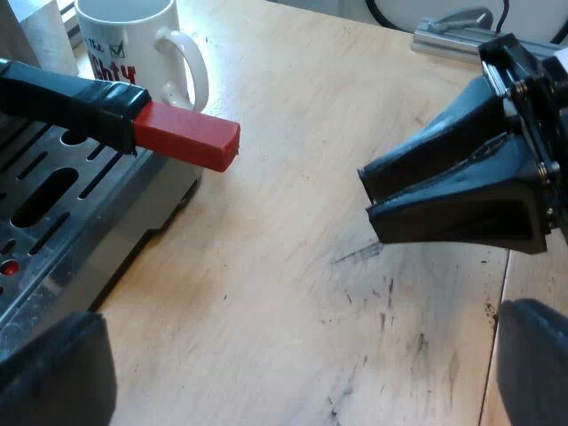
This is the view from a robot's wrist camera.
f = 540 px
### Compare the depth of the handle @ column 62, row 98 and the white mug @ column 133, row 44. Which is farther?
Probably the white mug.

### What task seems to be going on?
Possibly using a coffee machine

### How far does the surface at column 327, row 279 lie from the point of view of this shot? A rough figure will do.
The depth is 15 inches.

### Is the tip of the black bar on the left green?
No, the tip of the black bar is red.

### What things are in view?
A white mug with writing, a metal machine with a slotted tray, a black bar with a red end, black gripper jaws, a metal fixture and cables are on or around a wooden table.

